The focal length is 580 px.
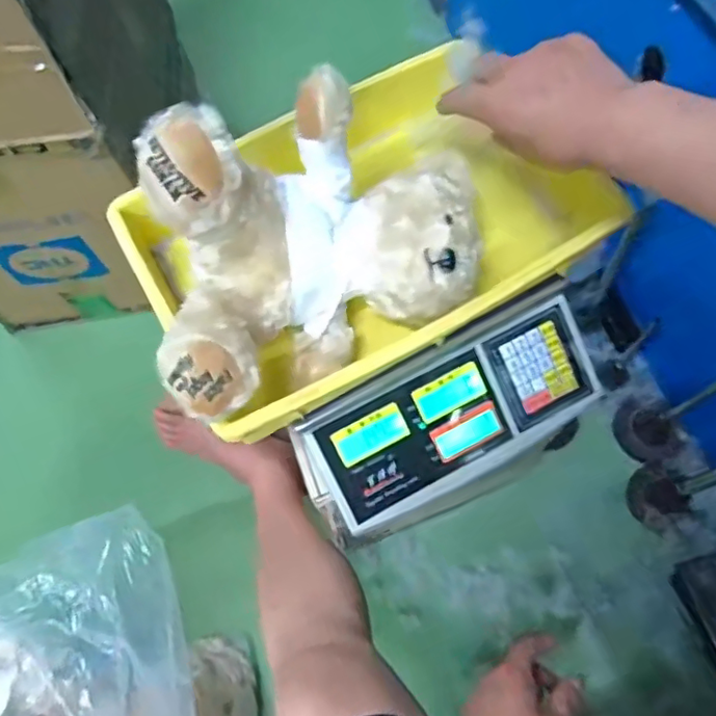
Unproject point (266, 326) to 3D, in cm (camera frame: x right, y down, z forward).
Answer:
(-6.6, -2.3, 42.4)

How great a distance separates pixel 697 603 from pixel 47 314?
113.9 centimetres

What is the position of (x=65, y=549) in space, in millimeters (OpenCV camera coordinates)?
(-295, 193, 597)

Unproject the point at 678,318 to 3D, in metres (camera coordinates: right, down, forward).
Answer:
(0.510, -0.063, 0.921)

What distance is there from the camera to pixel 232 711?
75.0 cm

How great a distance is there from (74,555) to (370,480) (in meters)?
0.325

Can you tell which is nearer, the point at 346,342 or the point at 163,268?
the point at 346,342

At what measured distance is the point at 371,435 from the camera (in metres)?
0.493

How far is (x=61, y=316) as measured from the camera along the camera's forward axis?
104.8cm

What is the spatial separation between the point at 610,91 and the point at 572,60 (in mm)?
38

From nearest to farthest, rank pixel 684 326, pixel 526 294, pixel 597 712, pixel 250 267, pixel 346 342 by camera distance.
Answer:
pixel 250 267 < pixel 346 342 < pixel 526 294 < pixel 597 712 < pixel 684 326

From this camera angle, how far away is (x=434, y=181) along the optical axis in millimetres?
416

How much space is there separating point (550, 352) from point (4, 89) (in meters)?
0.961

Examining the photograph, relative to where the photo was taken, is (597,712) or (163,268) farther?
(597,712)

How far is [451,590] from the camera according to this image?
83.5 cm

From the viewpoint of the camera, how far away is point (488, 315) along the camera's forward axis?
492 millimetres

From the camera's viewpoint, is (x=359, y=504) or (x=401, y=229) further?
(x=359, y=504)

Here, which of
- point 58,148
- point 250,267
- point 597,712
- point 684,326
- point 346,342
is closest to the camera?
point 250,267

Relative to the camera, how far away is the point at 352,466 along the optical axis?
19.39 inches

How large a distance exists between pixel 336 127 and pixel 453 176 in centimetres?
9.8

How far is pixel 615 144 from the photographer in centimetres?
34.8

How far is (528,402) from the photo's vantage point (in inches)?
20.45

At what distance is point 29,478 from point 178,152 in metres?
1.735
